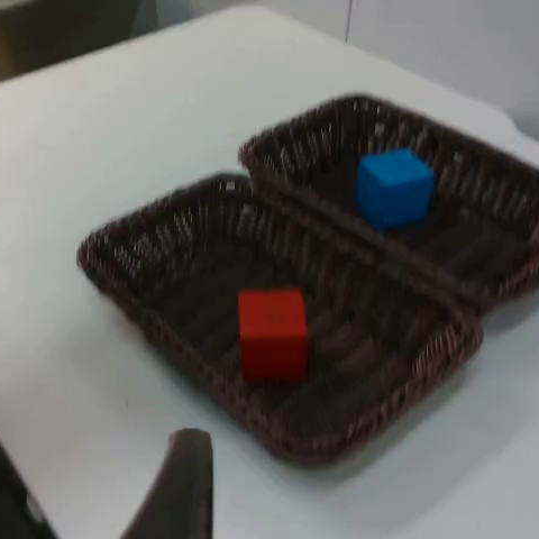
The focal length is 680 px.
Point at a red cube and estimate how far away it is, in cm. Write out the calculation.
Position in the image: (273, 319)
Opposite edges: (272, 290), (274, 379)
Size in pixels = sqrt((274 - 272)^2 + (379 - 290)^2) = 89 px
Physical size ≈ 6.7 cm
Depth = focal length * physical size / size in pixels = 680 * 6.7 / 89 = 51.2 cm
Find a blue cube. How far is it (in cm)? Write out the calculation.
Position in the image: (395, 182)
Opposite edges: (356, 195), (434, 182)
Size in pixels = sqrt((434 - 356)^2 + (195 - 182)^2) = 79 px
Physical size ≈ 7.0 cm
Depth = focal length * physical size / size in pixels = 680 * 7.0 / 79 = 60.3 cm
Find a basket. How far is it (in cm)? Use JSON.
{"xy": [175, 261], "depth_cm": 63.0}
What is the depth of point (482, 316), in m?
0.528
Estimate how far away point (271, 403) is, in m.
0.507
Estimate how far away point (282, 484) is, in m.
0.470
